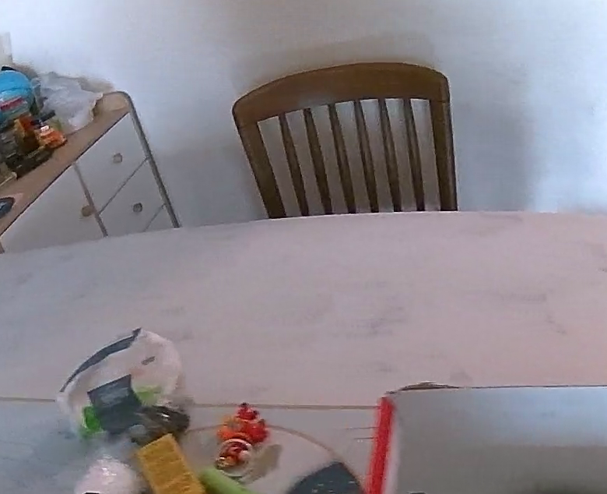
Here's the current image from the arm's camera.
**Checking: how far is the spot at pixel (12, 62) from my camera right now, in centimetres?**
Roughly 136.4 cm from the viewpoint.

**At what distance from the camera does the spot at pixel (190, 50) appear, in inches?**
Approximately 51.1 in.

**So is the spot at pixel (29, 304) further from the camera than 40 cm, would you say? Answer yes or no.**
Yes

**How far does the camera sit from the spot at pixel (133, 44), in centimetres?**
That's 130.7 cm.

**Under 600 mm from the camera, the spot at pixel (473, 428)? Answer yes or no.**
Yes

